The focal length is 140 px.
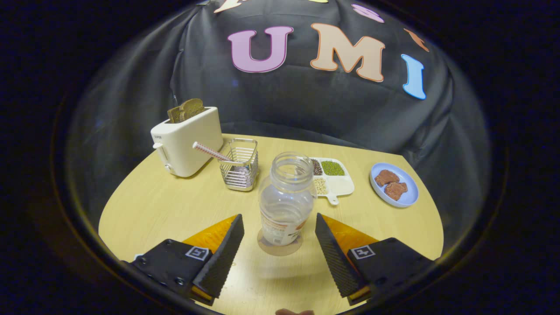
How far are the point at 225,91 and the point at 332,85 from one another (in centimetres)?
52.7

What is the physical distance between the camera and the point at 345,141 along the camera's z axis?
653 millimetres

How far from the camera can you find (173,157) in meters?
0.291

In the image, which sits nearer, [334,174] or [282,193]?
[282,193]

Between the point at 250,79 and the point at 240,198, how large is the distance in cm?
60.0

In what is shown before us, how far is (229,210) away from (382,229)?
1.156 ft

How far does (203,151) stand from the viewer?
230mm

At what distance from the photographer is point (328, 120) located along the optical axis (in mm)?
609

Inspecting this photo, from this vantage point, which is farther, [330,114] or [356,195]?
[330,114]

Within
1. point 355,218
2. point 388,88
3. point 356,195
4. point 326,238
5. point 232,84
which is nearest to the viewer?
point 326,238

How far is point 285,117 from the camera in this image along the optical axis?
652 millimetres

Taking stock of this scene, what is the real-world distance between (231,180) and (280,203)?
0.717 ft

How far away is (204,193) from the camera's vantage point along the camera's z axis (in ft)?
1.004

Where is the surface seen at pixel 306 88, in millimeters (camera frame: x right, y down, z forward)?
(101, -368, 538)

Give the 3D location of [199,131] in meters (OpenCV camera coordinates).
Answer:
(-0.240, -0.101, 0.352)

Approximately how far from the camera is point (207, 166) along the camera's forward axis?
388 millimetres

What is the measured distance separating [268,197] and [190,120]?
32.9cm

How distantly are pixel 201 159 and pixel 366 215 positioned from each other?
478 millimetres

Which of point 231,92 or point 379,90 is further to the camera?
point 231,92

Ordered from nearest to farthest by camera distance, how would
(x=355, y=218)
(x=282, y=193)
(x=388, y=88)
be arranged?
(x=282, y=193) → (x=355, y=218) → (x=388, y=88)

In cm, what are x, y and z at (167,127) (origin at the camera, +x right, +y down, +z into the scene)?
(-29.9, -10.6, 27.2)

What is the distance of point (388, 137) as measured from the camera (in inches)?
22.39

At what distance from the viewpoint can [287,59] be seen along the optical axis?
460mm
